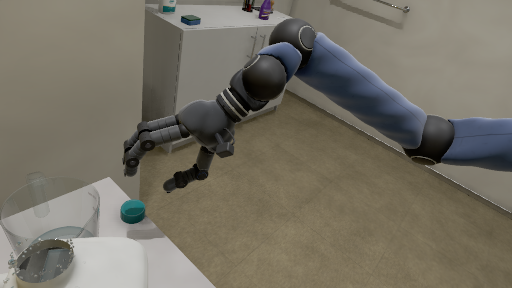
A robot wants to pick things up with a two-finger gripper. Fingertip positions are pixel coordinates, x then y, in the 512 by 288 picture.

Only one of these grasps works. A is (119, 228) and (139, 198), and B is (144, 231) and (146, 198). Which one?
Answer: A

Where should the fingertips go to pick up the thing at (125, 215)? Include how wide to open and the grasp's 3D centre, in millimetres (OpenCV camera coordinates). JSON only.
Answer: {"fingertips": [[113, 214], [150, 212]], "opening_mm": 69, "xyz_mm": [-251, 142, 623]}

